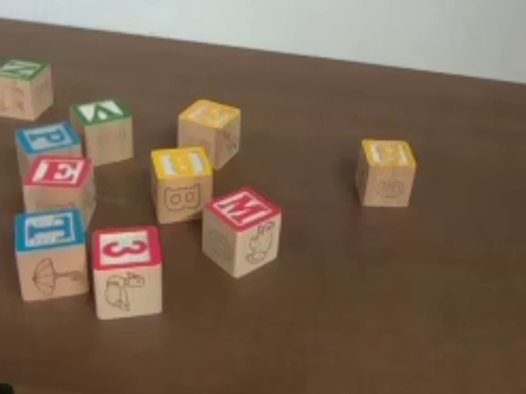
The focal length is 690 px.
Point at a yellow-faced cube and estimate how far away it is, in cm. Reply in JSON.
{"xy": [209, 120], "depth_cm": 43.9}
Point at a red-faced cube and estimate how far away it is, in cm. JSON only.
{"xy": [58, 184], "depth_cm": 36.3}
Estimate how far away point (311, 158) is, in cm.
47.4
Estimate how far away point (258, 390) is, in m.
0.302
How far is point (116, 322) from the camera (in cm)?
32.6
